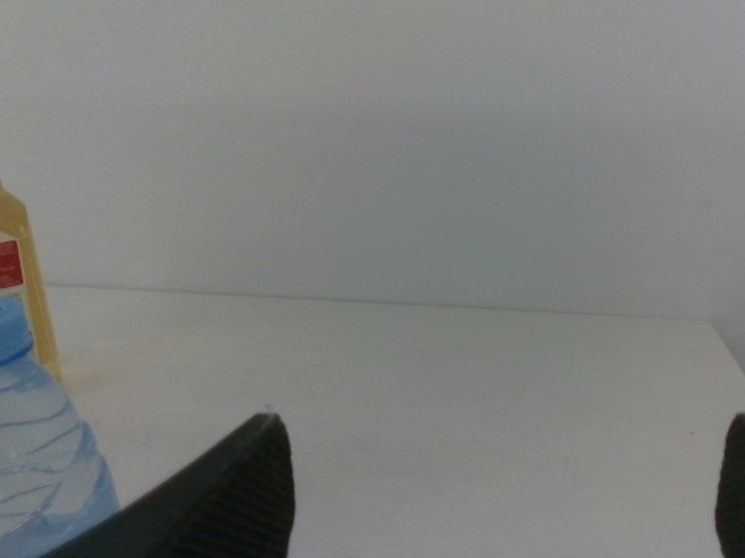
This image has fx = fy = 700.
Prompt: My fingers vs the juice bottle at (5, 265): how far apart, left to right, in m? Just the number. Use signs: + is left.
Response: 0.276

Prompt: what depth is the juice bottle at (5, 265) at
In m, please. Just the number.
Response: 0.406

